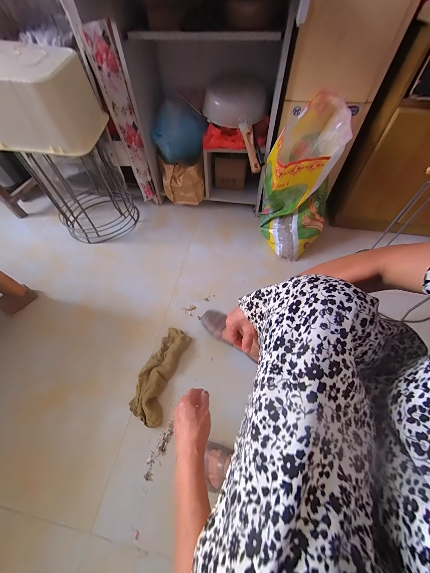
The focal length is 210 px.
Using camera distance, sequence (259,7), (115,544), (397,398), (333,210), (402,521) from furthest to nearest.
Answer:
(333,210) → (259,7) → (115,544) → (397,398) → (402,521)

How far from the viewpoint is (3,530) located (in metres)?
0.472

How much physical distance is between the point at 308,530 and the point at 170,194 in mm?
1159

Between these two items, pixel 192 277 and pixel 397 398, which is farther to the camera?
pixel 192 277

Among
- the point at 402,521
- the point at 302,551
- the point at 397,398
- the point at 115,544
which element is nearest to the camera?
the point at 302,551

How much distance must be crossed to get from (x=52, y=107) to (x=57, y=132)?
2.24 inches

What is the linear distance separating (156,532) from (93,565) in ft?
0.428

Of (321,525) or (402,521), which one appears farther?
(402,521)

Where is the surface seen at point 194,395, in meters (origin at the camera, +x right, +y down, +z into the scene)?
(-0.042, 0.217, 0.410)

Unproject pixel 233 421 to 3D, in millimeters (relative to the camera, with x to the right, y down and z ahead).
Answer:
(51, 380, 580)

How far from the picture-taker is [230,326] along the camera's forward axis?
1.424 ft

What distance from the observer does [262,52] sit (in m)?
0.626

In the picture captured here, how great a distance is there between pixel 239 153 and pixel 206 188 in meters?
0.224

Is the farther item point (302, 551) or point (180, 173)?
point (180, 173)

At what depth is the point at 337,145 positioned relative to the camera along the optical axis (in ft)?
2.141

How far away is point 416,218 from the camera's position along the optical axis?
80.0 cm

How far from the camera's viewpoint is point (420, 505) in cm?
16.5

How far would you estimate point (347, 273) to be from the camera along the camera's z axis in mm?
338

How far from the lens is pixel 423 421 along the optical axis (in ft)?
0.612

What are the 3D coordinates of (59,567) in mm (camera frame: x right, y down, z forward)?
(-323, 585, 428)

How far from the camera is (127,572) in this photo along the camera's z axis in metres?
0.425

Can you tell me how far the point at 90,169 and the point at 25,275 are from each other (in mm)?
564

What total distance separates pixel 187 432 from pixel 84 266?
85.5 cm
